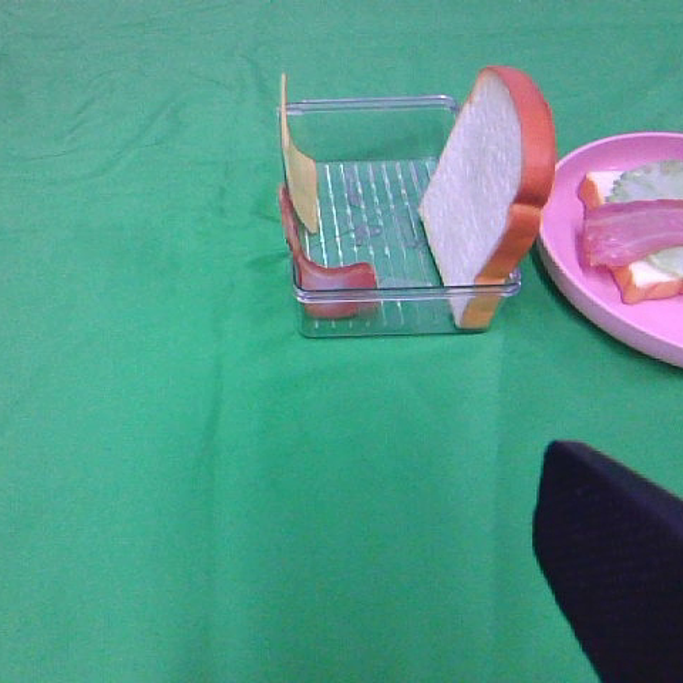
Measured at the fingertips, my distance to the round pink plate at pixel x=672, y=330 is 16.2 in.
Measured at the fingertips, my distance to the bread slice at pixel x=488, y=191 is 12.8 in.
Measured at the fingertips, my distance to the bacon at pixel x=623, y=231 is 16.6 in.
